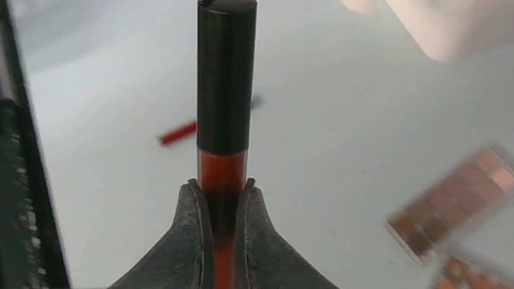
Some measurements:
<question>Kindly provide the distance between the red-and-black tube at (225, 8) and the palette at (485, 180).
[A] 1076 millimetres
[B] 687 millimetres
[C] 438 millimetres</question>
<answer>C</answer>
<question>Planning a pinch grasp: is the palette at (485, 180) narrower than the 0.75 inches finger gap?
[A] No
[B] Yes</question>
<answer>A</answer>
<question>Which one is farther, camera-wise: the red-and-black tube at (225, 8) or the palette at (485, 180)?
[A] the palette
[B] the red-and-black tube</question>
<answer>A</answer>
